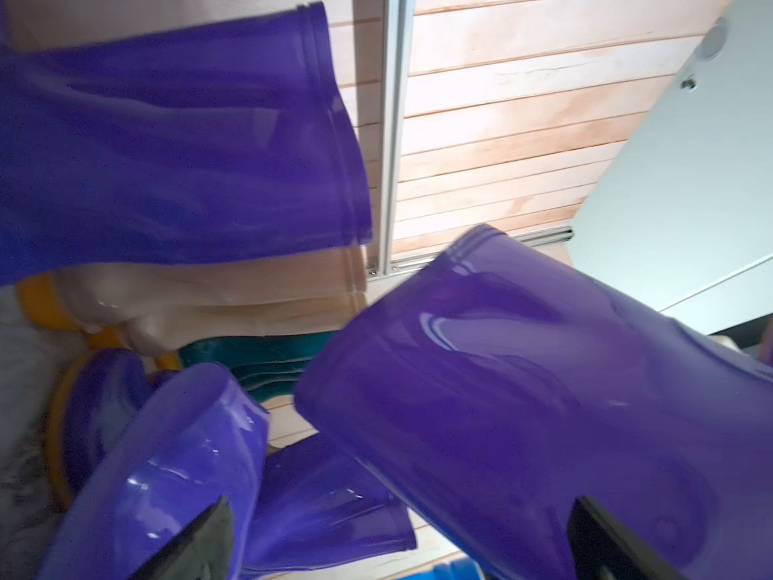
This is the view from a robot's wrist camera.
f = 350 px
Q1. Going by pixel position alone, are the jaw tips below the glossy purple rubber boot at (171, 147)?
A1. Yes.

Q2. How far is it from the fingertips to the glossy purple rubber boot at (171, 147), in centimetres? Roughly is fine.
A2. 20cm.

